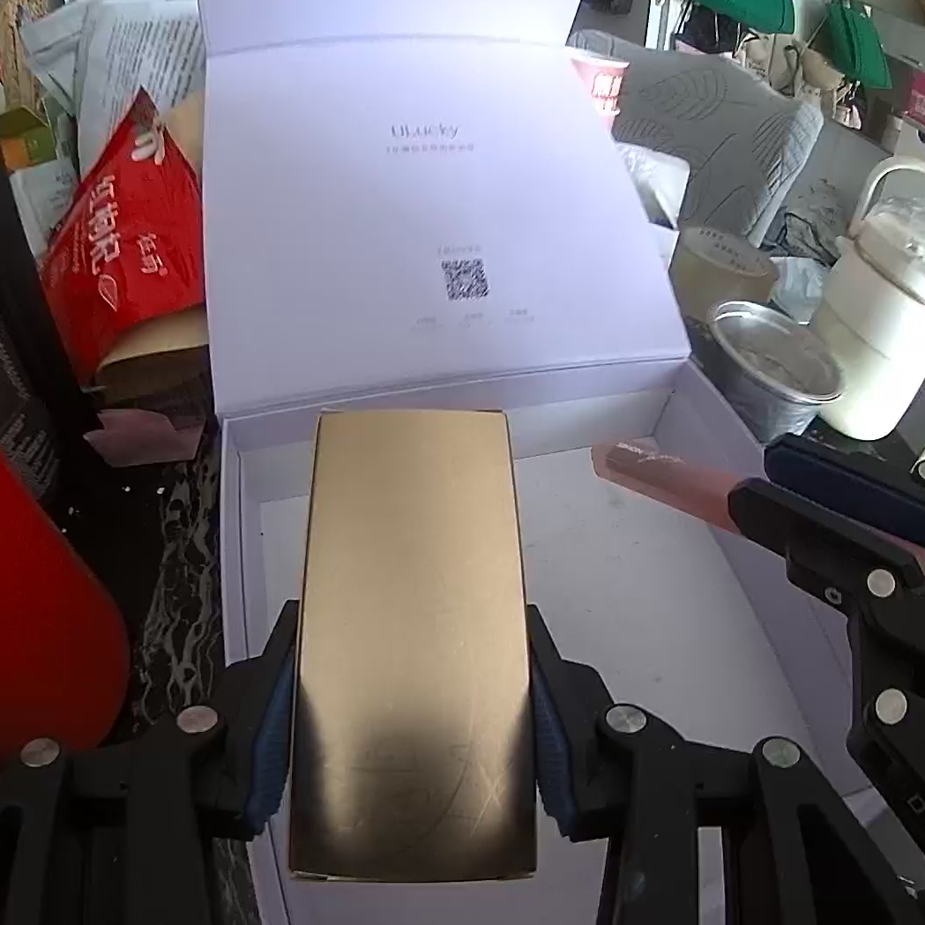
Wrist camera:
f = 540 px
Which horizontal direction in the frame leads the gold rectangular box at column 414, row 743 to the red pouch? Left
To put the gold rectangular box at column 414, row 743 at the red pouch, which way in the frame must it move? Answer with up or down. Up
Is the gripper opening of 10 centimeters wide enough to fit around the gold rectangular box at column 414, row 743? Yes
